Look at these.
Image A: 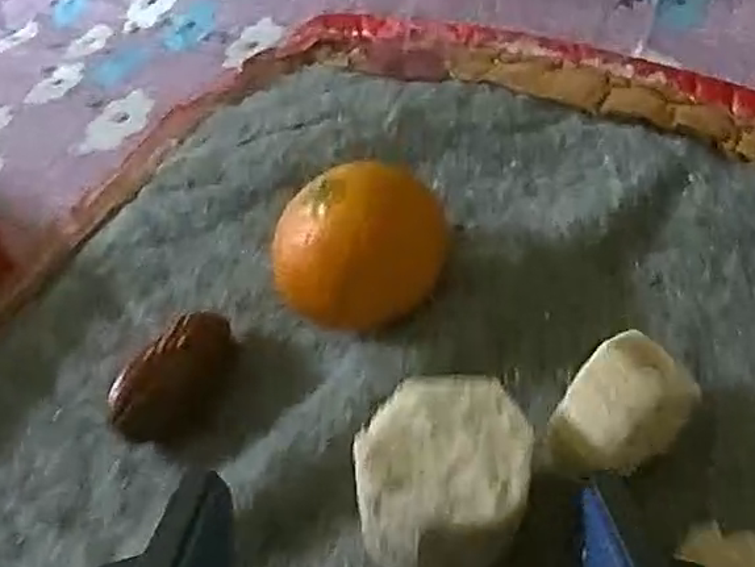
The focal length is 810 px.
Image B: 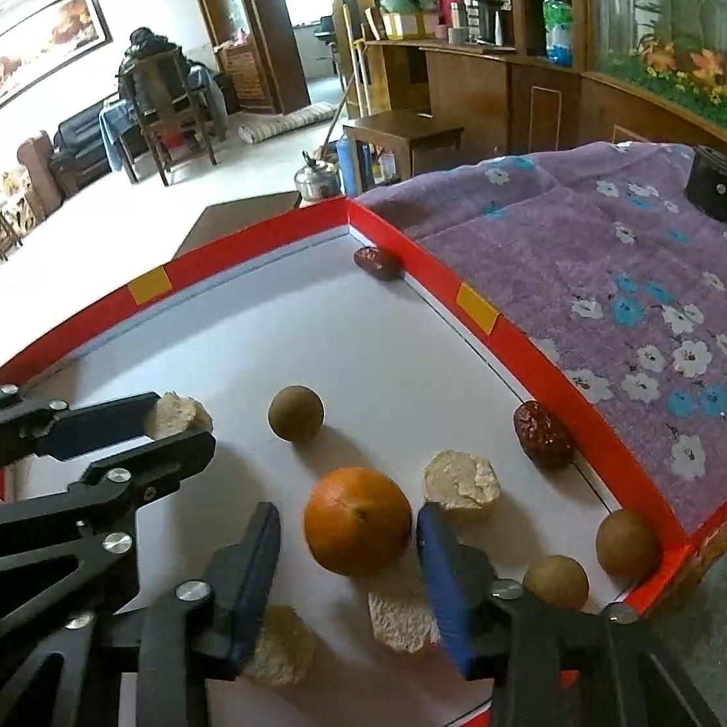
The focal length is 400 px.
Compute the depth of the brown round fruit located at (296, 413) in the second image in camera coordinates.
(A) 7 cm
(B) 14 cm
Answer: B
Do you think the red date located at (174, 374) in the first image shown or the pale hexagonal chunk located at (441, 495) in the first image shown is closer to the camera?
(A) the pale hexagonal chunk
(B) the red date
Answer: A
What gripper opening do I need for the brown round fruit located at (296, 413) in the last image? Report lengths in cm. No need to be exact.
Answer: 2 cm
